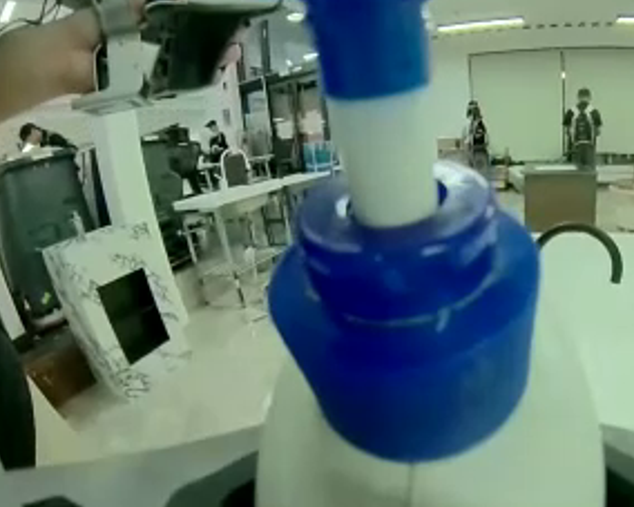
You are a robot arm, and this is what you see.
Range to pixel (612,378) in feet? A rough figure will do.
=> Roughly 3 feet.
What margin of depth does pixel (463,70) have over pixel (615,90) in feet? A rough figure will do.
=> by 5 feet
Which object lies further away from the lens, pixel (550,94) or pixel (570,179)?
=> Pixel (550,94).
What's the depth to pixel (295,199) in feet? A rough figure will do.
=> It's roughly 11 feet from the lens.
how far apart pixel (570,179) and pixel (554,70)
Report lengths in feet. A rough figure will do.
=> approx 14 feet
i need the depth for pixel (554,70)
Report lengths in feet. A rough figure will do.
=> Depth: 14 feet.
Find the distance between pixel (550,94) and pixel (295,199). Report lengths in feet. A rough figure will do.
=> About 15 feet, straight-line.
